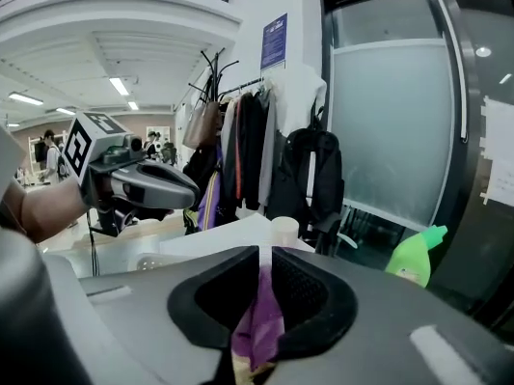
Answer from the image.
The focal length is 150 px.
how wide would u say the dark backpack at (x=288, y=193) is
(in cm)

Edge to edge, the dark backpack at (x=288, y=193) spans 30.7 cm.

